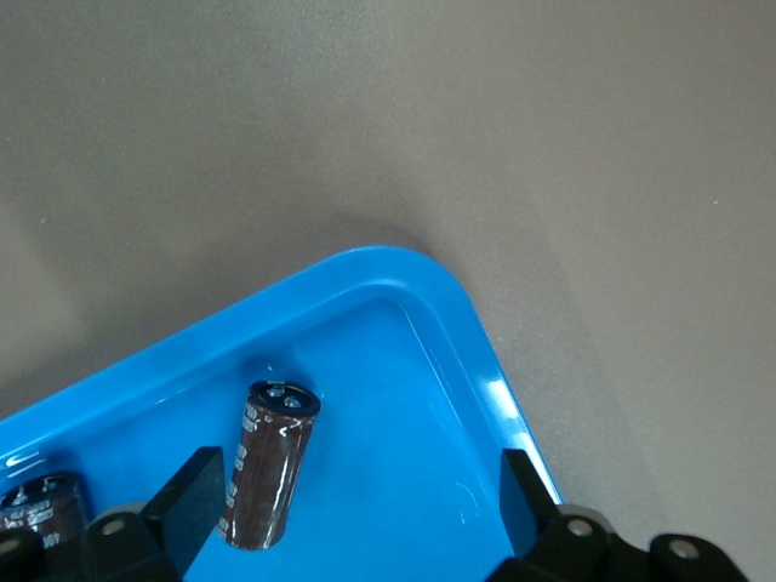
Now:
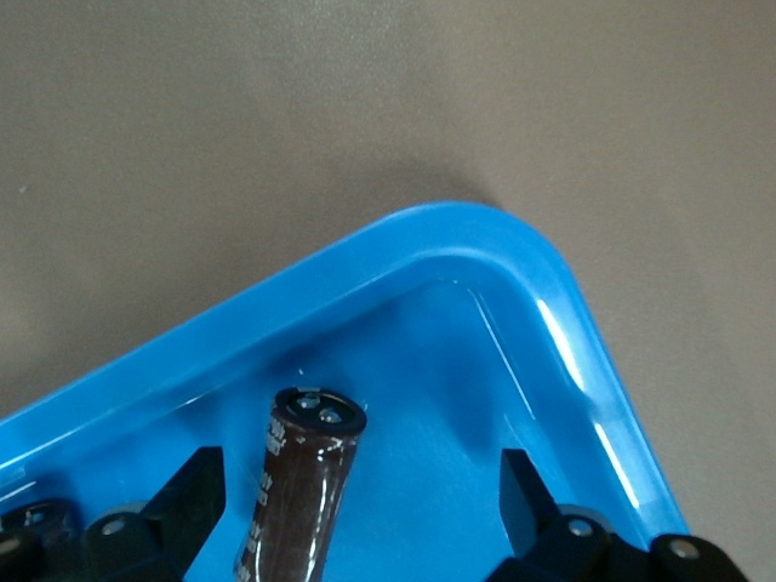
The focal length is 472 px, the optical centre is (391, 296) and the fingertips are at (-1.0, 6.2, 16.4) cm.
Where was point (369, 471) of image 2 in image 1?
[324, 444]
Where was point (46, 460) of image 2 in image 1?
[56, 442]
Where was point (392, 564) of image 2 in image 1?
[342, 518]
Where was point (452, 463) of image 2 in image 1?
[391, 440]
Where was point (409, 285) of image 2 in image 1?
[354, 303]
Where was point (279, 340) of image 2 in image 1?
[253, 344]
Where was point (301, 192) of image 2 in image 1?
[271, 227]
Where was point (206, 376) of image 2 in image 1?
[193, 373]
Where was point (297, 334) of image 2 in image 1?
[266, 340]
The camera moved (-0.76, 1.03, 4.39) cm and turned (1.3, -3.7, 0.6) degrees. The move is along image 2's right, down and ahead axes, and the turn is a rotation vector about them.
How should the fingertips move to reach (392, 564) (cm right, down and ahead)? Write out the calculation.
Match in image 1: (342, 518)
Lens distortion: small
With the camera's turn undone = (342, 518) rotated by (-1.3, 3.7, -0.6) degrees = (375, 531)
Shift in y = 531 − 564 = -33 px
Pixels from centre = 531 − 296 = 235 px
Depth = (focal length × move down − pixels from centre × move ahead) / shift = (472 × 1.03 − 235 × 4.39) / (-33) = (486.16 − 1031.65) / (-33) = -545.49 / (-33) = 16.5 cm
Right of the camera = (x − centre x) × depth / focal length = (392 − 391) × 16.5 / 472 = 0.0 cm
Down from the camera = (y − centre y) × depth / focal length = (564 − 296) × 16.5 / 472 = 9.4 cm
Offset = (right, down, depth) − fingertips = (0.0, 9.4, 16.5) − (-1.0, 6.2, 16.4) = (1.0, 3.2, 0.1) cm
Between the fingers? no
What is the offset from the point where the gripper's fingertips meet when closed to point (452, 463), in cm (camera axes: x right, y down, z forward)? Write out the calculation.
Match in image 1: (391, 440)
Lens distortion: small
With the camera's turn undone = (391, 440) rotated by (-1.3, 3.7, -0.6) degrees = (423, 452)
Shift in x = 423 − 452 = -29 px
Pixels from centre = 423 − 391 = 32 px
Depth = (focal length × move right − pixels from centre × move ahead) / shift = (472 × (-0.76) − 32 × 4.39) / (-29) = (-358.72 − 140.48) / (-29) = -499.2 / (-29) = 17.2 cm
Right of the camera = (x − centre x) × depth / focal length = (452 − 391) × 17.2 / 472 = 2.2 cm
Down from the camera = (y − centre y) × depth / focal length = (463 − 296) × 17.2 / 472 = 6.1 cm
Offset = (right, down, depth) − fingertips = (2.2, 6.1, 17.2) − (-1.0, 6.2, 16.4) = (3.2, -0.1, 0.8) cm
Between the fingers? maybe
